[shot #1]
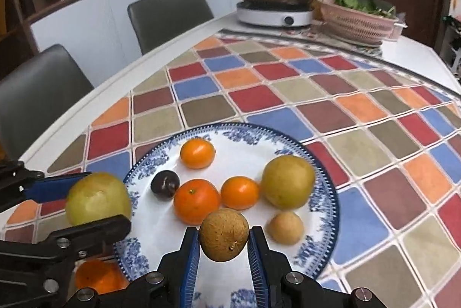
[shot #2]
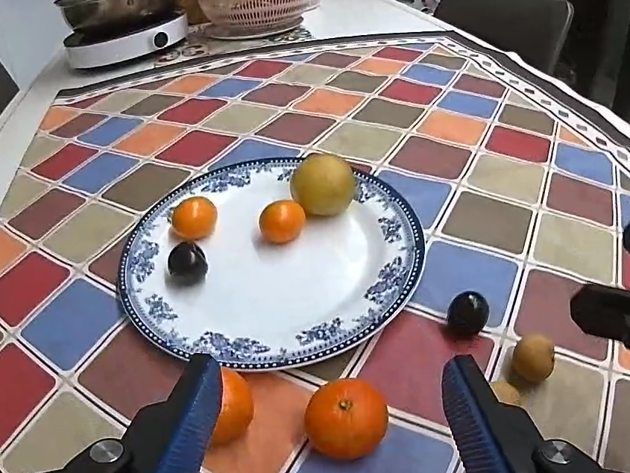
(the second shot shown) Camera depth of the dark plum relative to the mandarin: farther.
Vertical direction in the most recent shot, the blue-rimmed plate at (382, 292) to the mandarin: down.
